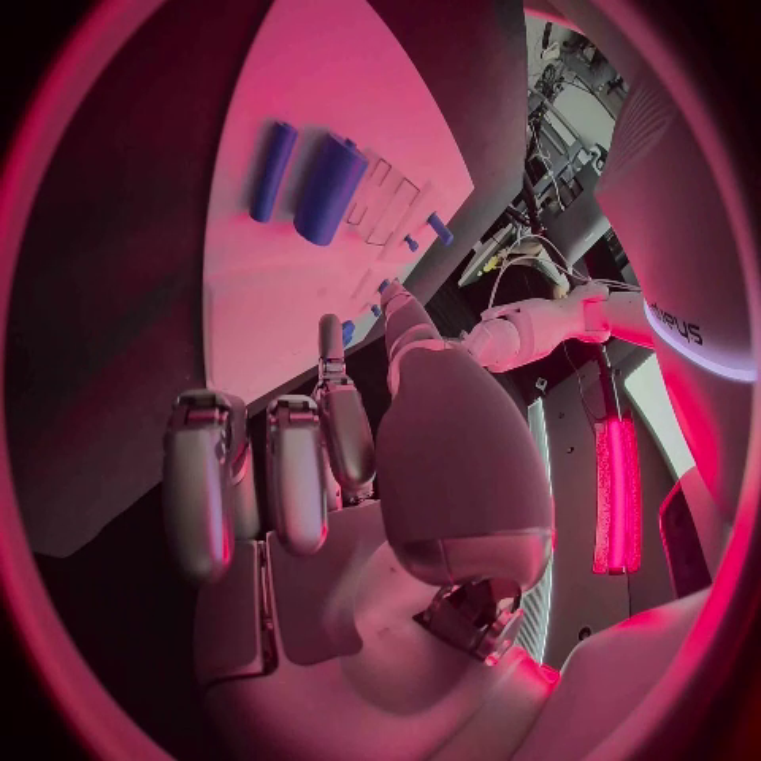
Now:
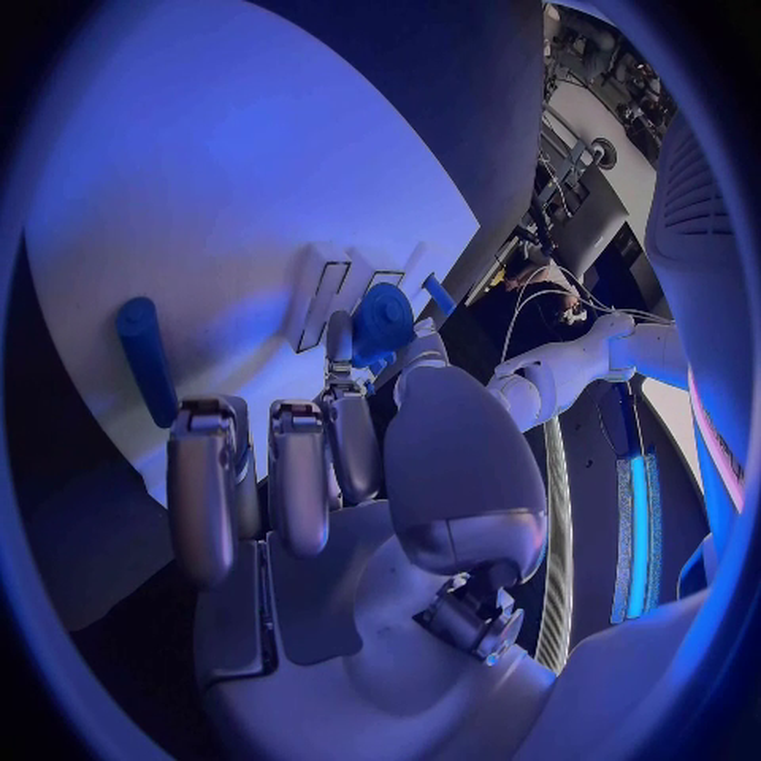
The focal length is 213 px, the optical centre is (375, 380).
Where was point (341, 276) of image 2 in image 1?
[384, 173]
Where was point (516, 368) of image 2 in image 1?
[499, 313]
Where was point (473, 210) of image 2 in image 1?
[469, 171]
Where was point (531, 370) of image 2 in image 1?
[513, 316]
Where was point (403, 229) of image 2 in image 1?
[419, 164]
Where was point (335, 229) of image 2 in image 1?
[384, 145]
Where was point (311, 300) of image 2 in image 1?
[366, 182]
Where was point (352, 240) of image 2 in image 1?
[390, 158]
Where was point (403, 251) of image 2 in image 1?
[417, 182]
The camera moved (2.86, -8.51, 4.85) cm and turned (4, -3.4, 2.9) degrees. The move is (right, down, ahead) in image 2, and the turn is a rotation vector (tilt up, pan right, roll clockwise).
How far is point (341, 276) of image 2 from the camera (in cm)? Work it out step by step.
In image 1: (384, 173)
Lens distortion: too large to triangulate
Depth by eye ≈ 10.9 cm
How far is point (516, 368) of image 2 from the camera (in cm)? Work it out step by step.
In image 1: (499, 313)
Lens distortion: too large to triangulate
Depth by eye ≈ 32.2 cm
